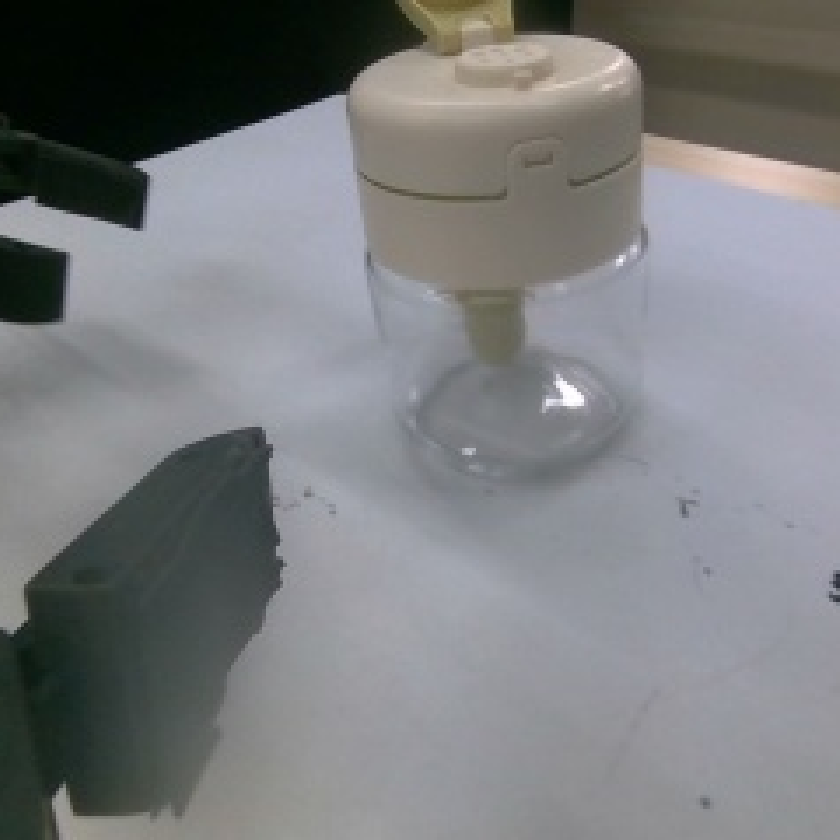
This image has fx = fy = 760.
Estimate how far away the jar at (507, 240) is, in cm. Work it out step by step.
Actual size ~ 7.7 cm
Endpoints: (369, 245), (645, 237)
Size in pixels = sqrt((645 - 369)**2 + (245 - 237)**2) = 276 px
Distance from the camera = focal length * actual size / size in pixels = 760 * 7.7 / 276 = 21.2 cm
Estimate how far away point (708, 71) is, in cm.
147.0
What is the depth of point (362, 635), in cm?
19.9
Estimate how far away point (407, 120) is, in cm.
17.9
